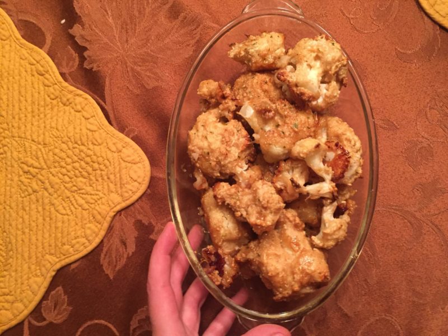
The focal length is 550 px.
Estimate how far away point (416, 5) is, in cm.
52.6
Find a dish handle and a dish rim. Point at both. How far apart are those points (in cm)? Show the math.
Dish handle: at (279, 322), depth ~ 46.2 cm
Dish rim: at (369, 196), depth ~ 46.5 cm
Offset in the image plane ~ 13.1 cm
Depth offset = 46.5 - 46.2 = 0.3 cm
Total distance = sqrt(offset in the image plane**2 + depth offset**2) = sqrt(13.1**2 + 0.3**2) = 13.1 cm
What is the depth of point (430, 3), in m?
0.523
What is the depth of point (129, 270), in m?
0.517
